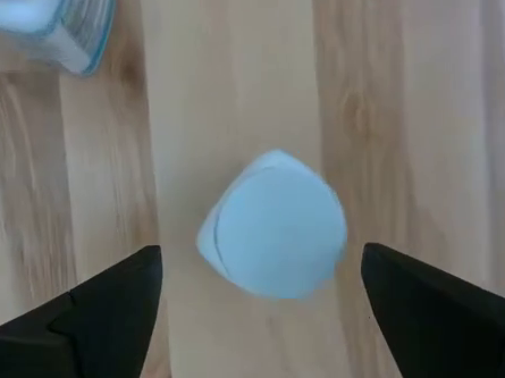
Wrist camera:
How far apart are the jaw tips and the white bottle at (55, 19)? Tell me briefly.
Distance is 110 mm.
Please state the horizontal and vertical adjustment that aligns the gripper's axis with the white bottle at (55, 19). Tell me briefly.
Move 71 mm left and 70 mm up.
